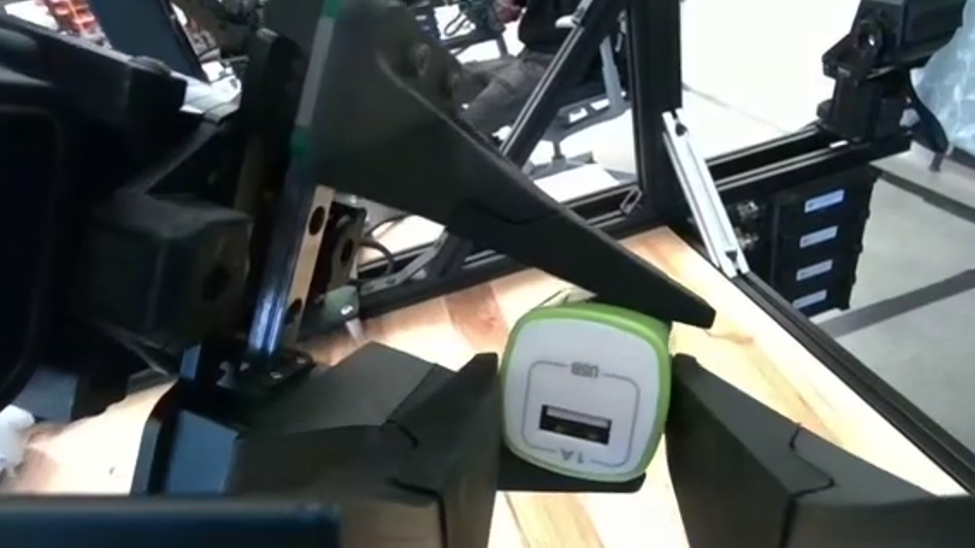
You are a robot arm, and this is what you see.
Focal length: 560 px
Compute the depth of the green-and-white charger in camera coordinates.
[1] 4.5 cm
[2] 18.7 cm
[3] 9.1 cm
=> 3
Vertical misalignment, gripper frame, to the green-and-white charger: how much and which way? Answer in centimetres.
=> 1.1 cm up
